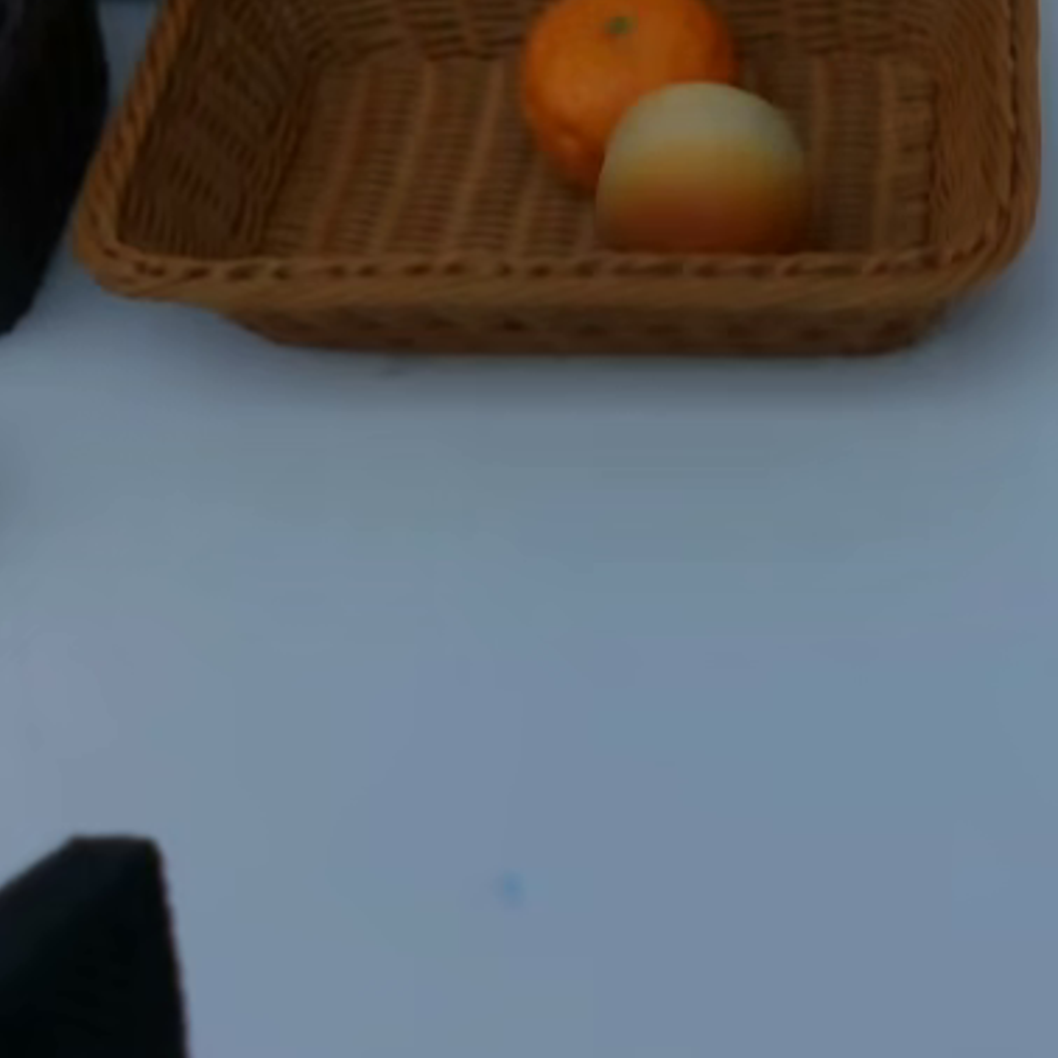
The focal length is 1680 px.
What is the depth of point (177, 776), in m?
0.490
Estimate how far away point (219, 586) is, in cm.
52.8
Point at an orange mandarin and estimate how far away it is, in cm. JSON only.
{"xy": [625, 62], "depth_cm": 54.9}
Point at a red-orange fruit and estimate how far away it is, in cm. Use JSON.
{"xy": [701, 169], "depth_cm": 50.3}
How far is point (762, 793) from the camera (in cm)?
46.8
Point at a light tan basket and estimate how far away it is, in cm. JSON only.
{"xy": [577, 300], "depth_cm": 49.8}
